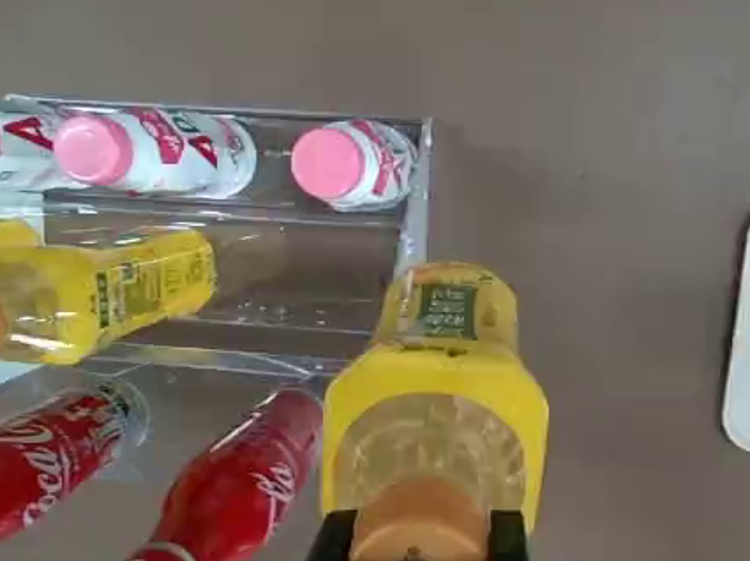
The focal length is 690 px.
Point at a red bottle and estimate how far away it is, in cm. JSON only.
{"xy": [226, 501], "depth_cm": 30.3}
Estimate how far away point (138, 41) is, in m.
0.573
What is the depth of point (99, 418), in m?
0.381
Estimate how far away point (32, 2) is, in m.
0.572
